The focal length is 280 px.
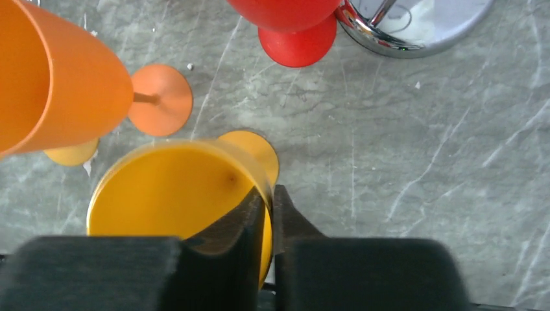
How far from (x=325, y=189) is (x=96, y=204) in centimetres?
20.5

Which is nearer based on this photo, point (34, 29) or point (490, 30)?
point (34, 29)

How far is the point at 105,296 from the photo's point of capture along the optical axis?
29mm

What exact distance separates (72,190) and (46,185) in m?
0.03

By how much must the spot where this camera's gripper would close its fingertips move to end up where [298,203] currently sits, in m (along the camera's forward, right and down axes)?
(0.140, 0.024, 0.032)

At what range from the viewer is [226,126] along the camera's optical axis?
0.948ft

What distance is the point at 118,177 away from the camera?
131 mm

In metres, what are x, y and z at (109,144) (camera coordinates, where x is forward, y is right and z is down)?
(0.305, -0.186, -0.011)

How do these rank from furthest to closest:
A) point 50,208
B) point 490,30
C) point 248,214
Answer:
1. point 50,208
2. point 490,30
3. point 248,214

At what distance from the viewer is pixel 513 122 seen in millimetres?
260

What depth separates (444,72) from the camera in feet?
0.86

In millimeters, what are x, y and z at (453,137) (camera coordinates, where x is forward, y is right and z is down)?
(267, 166, -16)

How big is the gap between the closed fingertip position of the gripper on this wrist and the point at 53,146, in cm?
12.2

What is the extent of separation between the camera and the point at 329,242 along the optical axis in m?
0.03

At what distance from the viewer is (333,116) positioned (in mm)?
277

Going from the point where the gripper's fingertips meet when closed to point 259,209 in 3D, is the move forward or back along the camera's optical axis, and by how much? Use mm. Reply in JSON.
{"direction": "back", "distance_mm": 44}

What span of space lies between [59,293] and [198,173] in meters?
0.14

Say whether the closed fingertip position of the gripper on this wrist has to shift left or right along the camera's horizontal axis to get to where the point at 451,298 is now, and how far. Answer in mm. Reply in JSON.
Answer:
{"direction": "right", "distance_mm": 24}

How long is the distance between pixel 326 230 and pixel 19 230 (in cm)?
35.6

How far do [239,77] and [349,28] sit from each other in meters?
0.11

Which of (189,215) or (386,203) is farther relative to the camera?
(386,203)

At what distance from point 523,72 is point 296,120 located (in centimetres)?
21.2

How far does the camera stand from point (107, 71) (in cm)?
16.1

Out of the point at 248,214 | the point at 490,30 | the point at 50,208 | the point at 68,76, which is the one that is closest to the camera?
the point at 248,214

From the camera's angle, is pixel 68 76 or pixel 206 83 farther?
pixel 206 83

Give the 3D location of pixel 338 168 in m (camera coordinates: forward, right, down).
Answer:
(0.281, 0.058, 0.014)

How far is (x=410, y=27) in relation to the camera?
0.24m
